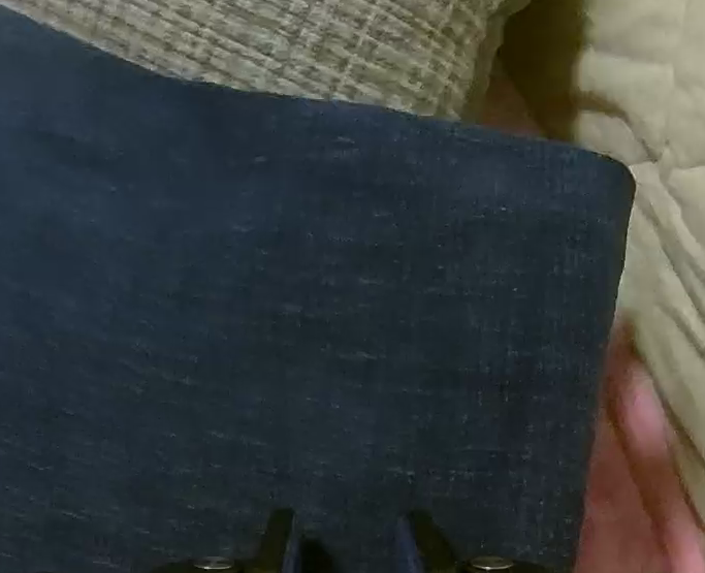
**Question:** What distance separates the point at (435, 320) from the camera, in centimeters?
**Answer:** 19.9 cm

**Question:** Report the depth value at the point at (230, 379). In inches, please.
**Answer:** 7.9 in

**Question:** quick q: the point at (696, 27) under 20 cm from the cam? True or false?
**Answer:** false

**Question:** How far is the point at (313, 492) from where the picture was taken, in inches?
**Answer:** 7.1 in

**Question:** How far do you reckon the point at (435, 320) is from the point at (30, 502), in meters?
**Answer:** 0.119 m

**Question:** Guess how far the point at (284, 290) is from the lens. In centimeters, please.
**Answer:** 20.9 cm

